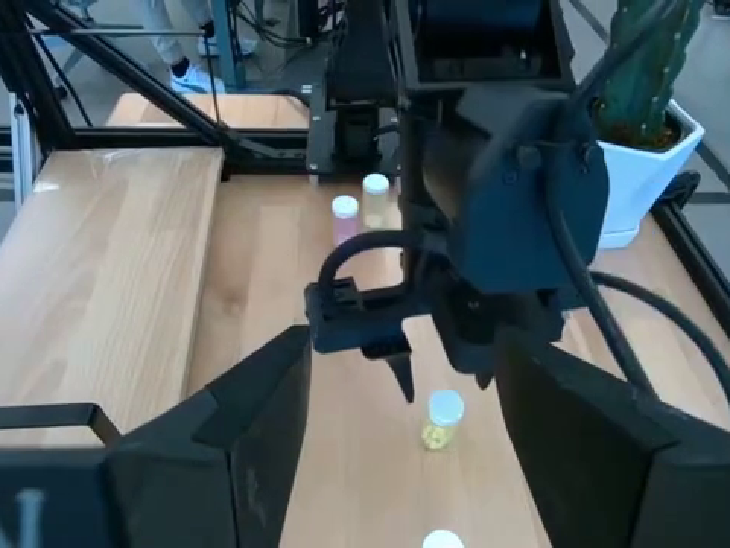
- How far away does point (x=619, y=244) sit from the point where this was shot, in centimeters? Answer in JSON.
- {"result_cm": 56.6}
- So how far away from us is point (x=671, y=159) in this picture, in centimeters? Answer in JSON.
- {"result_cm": 46.6}
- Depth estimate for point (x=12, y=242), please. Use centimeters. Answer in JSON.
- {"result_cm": 46.8}
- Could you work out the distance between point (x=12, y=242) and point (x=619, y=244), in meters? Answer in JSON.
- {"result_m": 0.643}
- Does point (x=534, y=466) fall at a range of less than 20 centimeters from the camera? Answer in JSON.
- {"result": true}
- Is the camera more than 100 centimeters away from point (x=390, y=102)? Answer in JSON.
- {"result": false}
